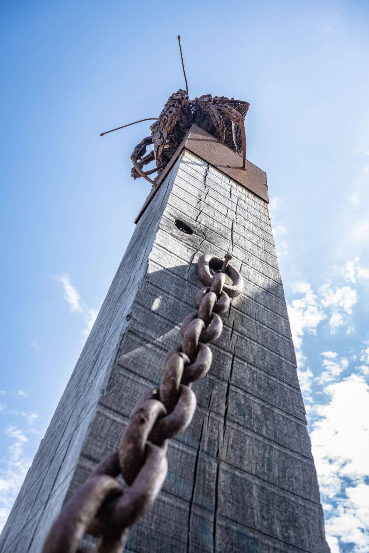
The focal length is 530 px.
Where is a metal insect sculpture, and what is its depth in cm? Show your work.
Pixel: (181, 123)
Edge pixels: (131, 155), (248, 103)
Apparent size = sqrt((248 - 131)^2 + (155 - 103)^2) = 128 px
Actual size: about 37.6 cm
Depth = focal length * actual size / apparent size = 530 * 37.6 / 128 = 155.7 cm
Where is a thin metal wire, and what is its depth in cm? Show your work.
Pixel: (182, 63)
Edge pixels: (178, 35), (187, 93)
Apparent size = sqrt((187 - 178)^2 + (93 - 35)^2) = 59 px
Actual size: about 18.2 cm
Depth = focal length * actual size / apparent size = 530 * 18.2 / 59 = 163.5 cm
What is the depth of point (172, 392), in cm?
63.3
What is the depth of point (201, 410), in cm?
79.3
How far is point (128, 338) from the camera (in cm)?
80.3
